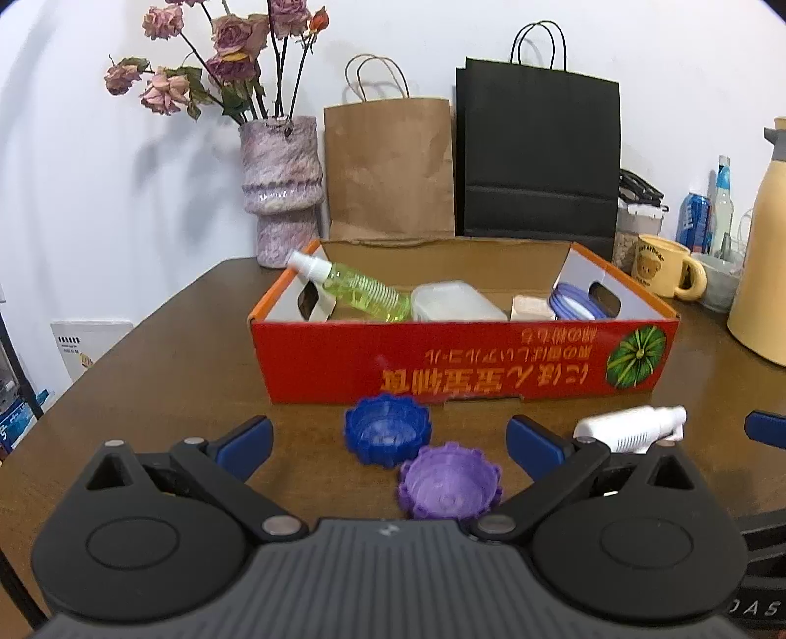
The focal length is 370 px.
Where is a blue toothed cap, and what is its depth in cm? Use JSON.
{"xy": [387, 434], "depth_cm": 21.9}
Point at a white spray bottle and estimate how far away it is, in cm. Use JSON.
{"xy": [632, 427], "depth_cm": 19.2}
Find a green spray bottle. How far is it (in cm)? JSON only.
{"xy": [361, 290], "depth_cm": 33.9}
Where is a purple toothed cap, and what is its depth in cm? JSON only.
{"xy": [447, 486], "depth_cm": 17.8}
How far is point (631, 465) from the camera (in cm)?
7.8
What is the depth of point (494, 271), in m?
0.451
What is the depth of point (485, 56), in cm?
48.9
